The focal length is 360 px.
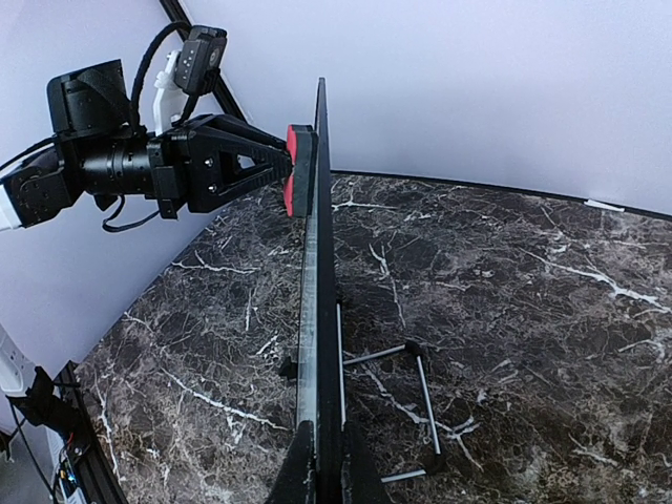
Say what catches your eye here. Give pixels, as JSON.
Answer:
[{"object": "wire stand", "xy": [427, 403]}]

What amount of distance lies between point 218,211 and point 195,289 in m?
0.281

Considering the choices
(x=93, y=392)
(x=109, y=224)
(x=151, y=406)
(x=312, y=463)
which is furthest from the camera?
(x=109, y=224)

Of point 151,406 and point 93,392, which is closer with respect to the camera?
point 151,406

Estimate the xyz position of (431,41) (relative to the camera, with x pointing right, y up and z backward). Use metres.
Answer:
(0.154, 0.310, -0.451)

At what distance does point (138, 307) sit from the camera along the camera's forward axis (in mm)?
711

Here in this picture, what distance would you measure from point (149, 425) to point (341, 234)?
439 millimetres

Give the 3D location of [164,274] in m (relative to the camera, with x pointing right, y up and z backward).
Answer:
(-0.368, -0.049, -0.760)

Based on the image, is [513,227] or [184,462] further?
[513,227]

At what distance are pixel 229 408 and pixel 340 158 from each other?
55.7 centimetres

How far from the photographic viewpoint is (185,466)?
38.7cm

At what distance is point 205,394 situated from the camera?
46.7cm

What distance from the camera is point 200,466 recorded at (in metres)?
0.381

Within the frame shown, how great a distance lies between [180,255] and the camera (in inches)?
31.40

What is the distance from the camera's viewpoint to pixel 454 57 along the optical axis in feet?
1.466

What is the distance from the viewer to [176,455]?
1.326ft

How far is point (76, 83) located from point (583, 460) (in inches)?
21.36

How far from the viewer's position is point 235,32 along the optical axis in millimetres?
663
